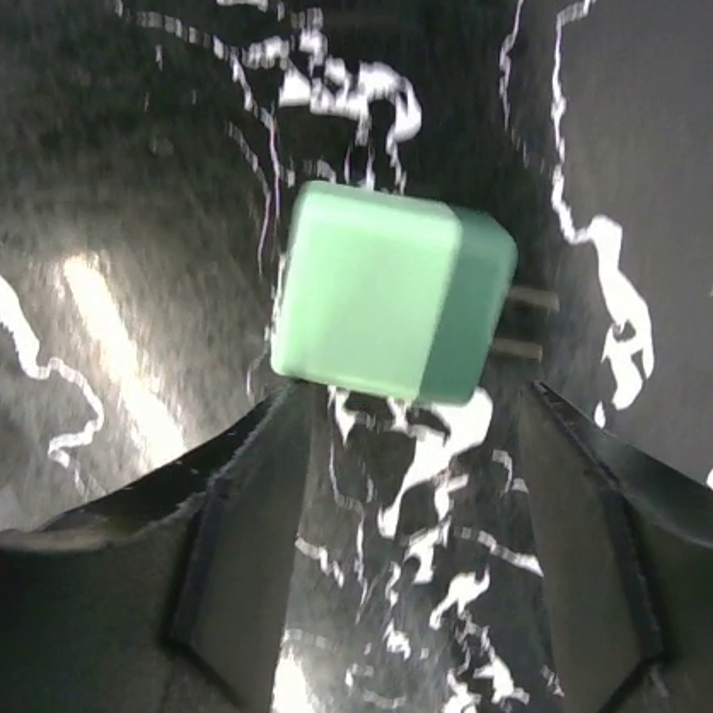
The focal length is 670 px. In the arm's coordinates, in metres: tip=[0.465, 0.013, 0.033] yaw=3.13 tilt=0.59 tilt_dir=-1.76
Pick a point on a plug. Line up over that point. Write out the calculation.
Plug: at (389, 292)
Where the gripper would land: (413, 397)
Error right in the picture ~ -0.005 m
Error up in the picture ~ 0.027 m
Picture right, in the arm's axes = (cos(yaw), sin(yaw)) = (cos(3.13), sin(3.13)) = (-1.000, 0.012)
Picture up, in the arm's axes = (-sin(yaw), cos(yaw)) = (-0.012, -1.000)
Move = error right * picture right + error up * picture up = -0.005 * (-1.000, 0.012) + 0.027 * (-0.012, -1.000) = (0.005, -0.027) m
New position = tip + move = (0.465, 0.013) + (0.005, -0.027) = (0.470, -0.014) m
Distance to move = sqrt(0.005**2 + (-0.027)**2) = 0.027 m
Already lined up (within 0.02 m)? 0.027 >= 0.02, so no
